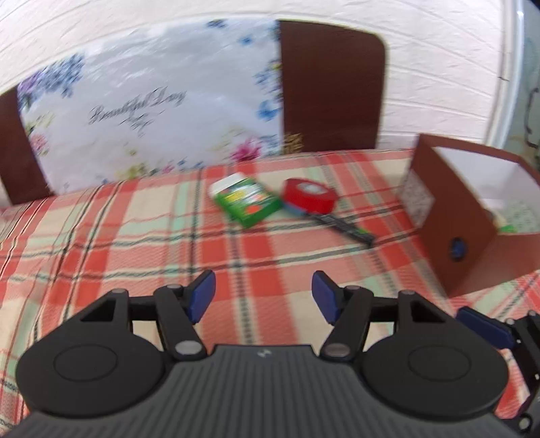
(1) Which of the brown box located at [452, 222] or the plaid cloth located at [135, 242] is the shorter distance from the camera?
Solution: the brown box
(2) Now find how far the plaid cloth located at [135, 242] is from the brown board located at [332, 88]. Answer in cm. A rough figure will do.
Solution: 37 centimetres
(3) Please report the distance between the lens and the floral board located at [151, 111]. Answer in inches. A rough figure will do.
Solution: 13 inches
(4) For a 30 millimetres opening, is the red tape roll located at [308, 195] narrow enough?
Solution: no
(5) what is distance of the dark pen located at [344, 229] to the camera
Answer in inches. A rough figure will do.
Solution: 11 inches
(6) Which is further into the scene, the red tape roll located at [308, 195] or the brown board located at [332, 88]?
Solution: the brown board
